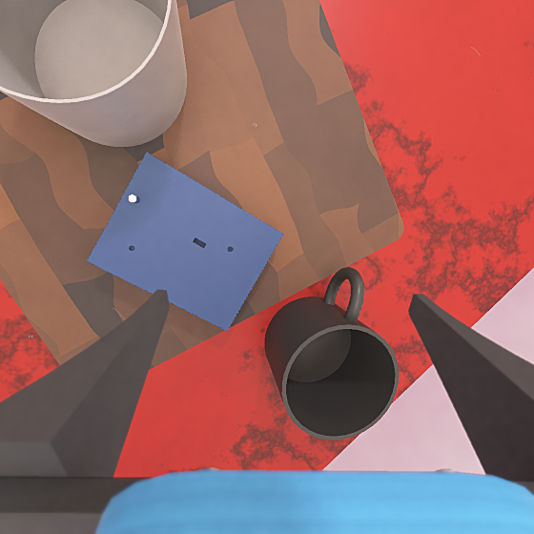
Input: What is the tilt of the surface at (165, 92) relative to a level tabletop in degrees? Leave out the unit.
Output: 89
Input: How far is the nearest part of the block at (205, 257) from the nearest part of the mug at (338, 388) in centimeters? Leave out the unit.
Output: 4
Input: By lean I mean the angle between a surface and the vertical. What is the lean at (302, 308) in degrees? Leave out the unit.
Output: 0
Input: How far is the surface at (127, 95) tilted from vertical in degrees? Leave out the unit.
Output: 1
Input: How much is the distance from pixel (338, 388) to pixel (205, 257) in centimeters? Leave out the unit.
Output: 17
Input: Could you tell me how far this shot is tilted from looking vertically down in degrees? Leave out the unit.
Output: 13
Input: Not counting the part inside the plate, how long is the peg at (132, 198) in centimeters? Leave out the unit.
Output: 1
